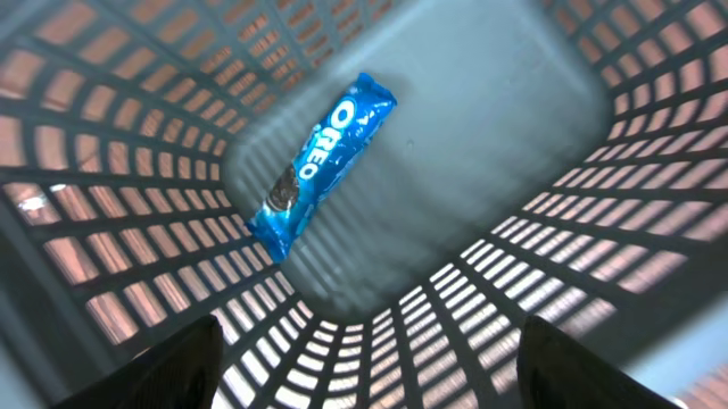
open gripper how much for the blue Oreo pack? Tell me briefly. About 4.6 cm, judging by the image.
If I drew a straight line from the blue Oreo pack at pixel (342, 134) to the basket at pixel (529, 202), how long would it be? Tell me briefly. I get 18.6 cm.
longest dimension the blue Oreo pack
Tell me briefly. Maybe 18.7 cm.
Could you estimate how far the blue Oreo pack is from the camera? Tell me briefly. Looks like 34.5 cm.
